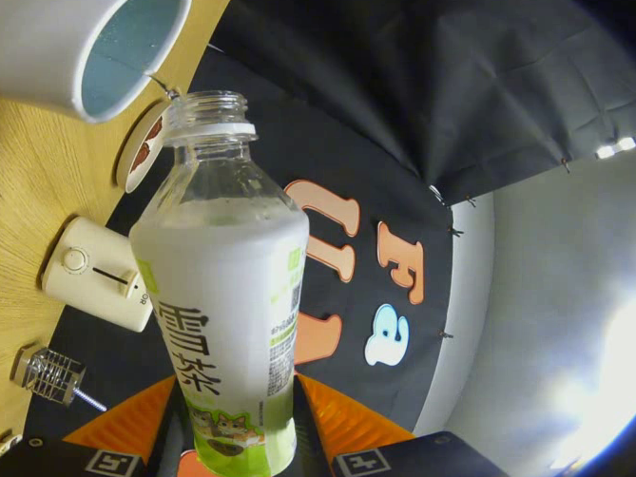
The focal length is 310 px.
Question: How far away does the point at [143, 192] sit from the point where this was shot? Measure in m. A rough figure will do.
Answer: ~0.62m

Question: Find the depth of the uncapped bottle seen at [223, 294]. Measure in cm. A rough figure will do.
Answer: ~8cm

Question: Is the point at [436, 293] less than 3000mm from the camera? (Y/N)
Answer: Y

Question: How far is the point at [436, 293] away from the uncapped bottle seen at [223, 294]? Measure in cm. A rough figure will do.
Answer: ~134cm

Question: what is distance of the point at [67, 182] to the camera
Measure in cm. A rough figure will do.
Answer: ~26cm

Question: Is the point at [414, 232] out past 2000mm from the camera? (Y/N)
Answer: N

